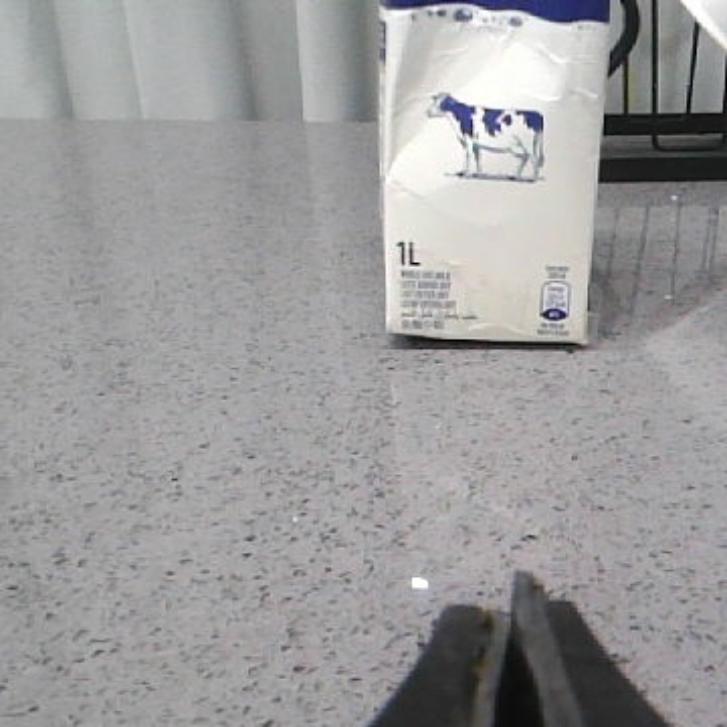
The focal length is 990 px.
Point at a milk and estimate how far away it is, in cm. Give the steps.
Position in the image: (493, 81)
Edge pixels: (383, 167), (597, 171)
Size in the image = √((597 - 383)² + (171 - 167)²) = 214 px
True size ≈ 7.2 cm
Distance = focal length · true size / size in the image = 990 · 7.2 / 214 = 33.3 cm
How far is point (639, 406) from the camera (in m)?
0.324
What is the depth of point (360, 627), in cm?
22.5
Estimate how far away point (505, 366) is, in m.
0.352
